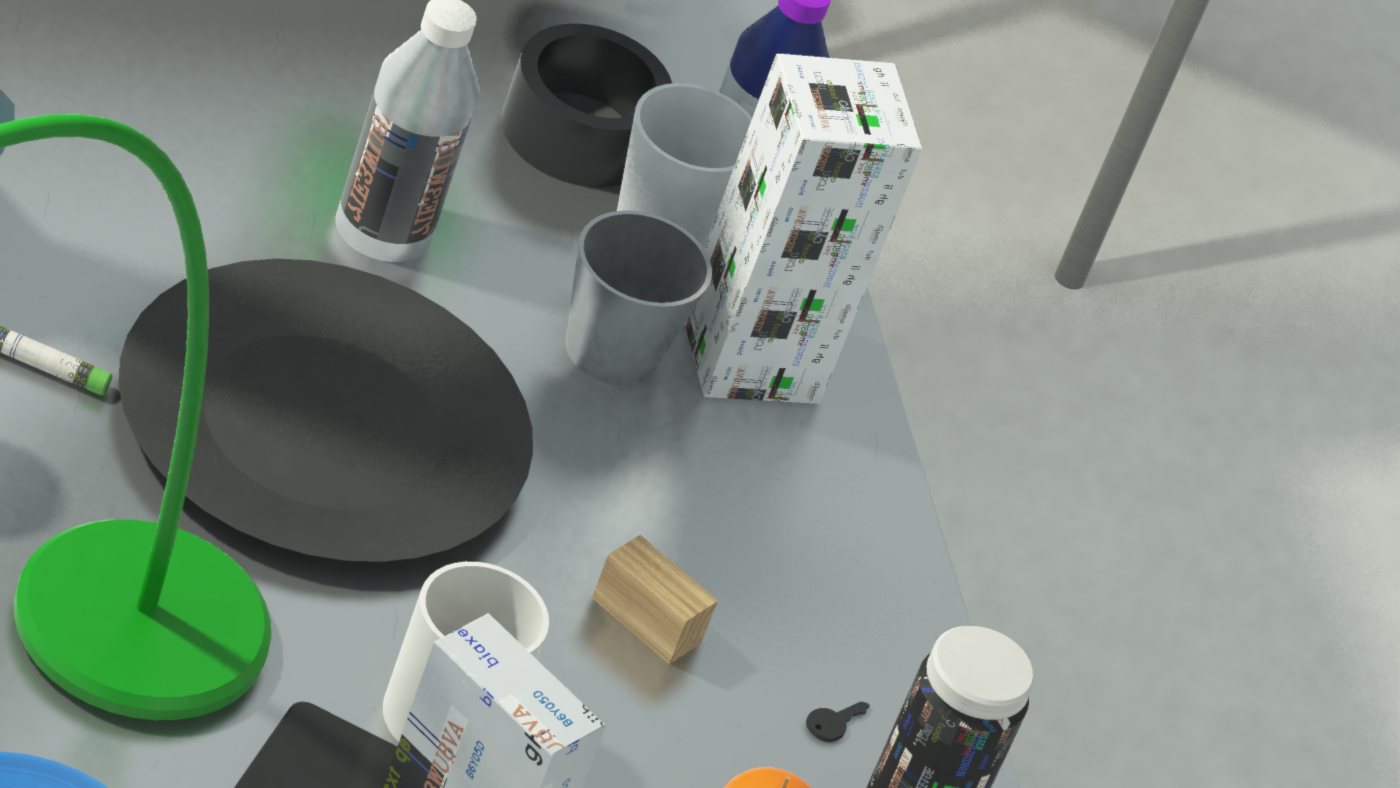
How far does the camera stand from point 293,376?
302.6 cm

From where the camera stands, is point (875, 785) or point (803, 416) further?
point (803, 416)

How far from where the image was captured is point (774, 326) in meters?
3.083

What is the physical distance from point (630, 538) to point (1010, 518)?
1384 mm

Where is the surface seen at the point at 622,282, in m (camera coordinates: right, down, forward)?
(-0.046, -0.067, 3.124)

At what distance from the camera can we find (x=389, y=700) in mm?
2850

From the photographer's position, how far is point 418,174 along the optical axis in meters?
3.078

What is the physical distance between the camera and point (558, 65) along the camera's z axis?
326.3cm

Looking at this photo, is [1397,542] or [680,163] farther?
[1397,542]

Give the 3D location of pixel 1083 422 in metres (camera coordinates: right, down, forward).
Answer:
(0.328, 0.024, 4.476)

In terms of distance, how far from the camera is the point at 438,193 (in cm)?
310.0

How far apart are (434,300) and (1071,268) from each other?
1.551 meters

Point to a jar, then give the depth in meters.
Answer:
(958, 713), 2.793 meters

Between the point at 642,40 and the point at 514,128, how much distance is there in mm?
153

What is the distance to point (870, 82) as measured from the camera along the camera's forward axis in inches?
119.31

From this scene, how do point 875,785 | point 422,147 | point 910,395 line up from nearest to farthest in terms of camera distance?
point 875,785, point 422,147, point 910,395

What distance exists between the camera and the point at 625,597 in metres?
2.950

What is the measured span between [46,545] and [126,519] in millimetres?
53
